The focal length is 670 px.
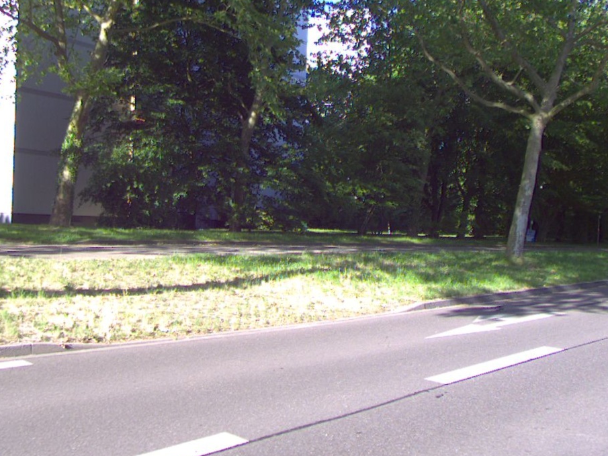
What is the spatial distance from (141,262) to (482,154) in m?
29.5

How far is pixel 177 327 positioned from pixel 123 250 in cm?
689

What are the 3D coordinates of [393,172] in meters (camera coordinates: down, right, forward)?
(-2.34, 3.76, 30.42)

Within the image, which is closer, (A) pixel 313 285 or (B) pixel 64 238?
(A) pixel 313 285

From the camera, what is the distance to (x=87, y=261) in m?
12.1

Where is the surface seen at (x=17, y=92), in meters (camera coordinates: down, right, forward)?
(-5.07, -11.00, 24.26)

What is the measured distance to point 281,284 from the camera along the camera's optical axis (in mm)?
12960

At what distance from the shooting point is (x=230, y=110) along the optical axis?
31.3 metres

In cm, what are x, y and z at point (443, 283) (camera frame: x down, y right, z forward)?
(113, 287, 1492)

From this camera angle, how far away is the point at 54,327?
25.1 ft

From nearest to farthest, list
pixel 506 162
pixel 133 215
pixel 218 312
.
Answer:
1. pixel 218 312
2. pixel 133 215
3. pixel 506 162

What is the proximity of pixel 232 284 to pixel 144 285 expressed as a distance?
1.73 m

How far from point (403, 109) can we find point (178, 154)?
11.0m

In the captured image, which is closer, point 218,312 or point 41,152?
point 218,312

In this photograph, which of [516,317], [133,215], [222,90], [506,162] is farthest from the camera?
[506,162]

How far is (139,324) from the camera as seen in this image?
8.74 meters

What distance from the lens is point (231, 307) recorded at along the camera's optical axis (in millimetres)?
10424

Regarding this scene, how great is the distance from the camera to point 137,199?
24594mm

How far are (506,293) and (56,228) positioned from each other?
12543 millimetres

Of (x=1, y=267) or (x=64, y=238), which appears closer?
(x=1, y=267)

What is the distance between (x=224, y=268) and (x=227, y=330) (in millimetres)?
4595

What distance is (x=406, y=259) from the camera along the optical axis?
728 inches

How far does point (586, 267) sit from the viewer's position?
21.9 meters
